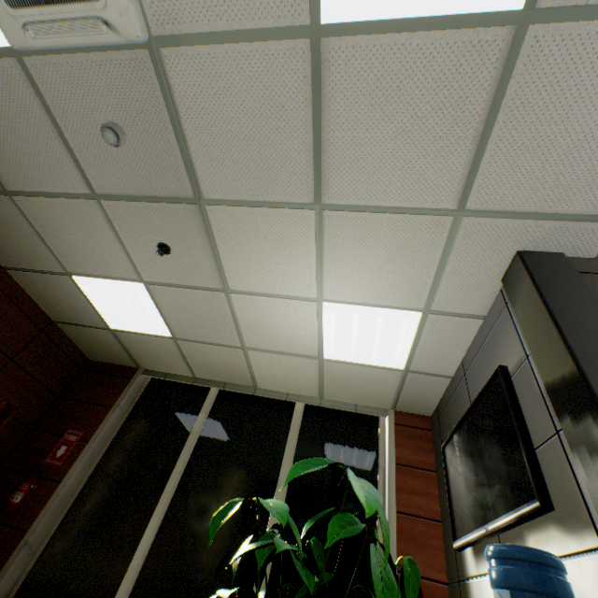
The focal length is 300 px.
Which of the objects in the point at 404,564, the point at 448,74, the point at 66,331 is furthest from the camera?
the point at 66,331

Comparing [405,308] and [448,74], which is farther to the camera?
[405,308]

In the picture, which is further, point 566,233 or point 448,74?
point 566,233

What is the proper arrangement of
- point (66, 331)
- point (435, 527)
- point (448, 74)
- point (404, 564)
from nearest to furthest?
point (448, 74) → point (404, 564) → point (435, 527) → point (66, 331)

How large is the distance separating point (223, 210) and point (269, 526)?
11.4ft

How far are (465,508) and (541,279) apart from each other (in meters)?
1.90

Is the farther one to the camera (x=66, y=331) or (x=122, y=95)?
(x=66, y=331)

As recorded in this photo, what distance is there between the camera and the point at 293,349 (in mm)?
3654

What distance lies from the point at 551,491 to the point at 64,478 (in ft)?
16.4

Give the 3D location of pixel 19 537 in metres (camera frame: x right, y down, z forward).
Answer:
(-3.16, 2.69, 3.37)

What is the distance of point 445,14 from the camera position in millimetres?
1455

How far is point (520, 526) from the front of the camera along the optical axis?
186cm

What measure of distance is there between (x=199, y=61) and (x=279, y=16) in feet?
1.79

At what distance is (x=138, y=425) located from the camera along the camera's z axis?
14.5 ft

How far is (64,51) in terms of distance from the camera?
6.32 feet

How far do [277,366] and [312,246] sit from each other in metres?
2.02

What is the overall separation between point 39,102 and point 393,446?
482 cm

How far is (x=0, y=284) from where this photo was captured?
3.73m

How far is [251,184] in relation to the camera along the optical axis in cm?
228

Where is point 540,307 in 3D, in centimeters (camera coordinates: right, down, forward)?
(149, 5, 184)

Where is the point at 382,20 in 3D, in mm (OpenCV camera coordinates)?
(426, -1421, 1523)

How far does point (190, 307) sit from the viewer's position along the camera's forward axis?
3.50 metres

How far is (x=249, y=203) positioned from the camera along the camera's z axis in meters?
2.41
